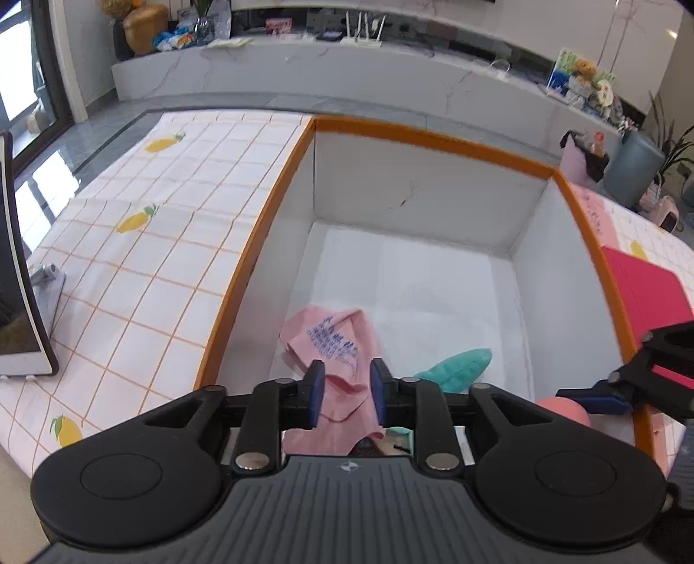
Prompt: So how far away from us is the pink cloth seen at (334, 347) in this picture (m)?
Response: approx. 0.216 metres

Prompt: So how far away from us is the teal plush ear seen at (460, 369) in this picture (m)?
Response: approx. 0.195 metres

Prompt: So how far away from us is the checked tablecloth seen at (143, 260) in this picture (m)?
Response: approx. 0.274 metres

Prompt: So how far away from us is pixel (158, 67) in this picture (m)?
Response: approx. 1.308 metres

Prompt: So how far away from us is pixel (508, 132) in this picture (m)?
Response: approx. 1.326 metres

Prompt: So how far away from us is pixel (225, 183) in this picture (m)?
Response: approx. 0.345 metres

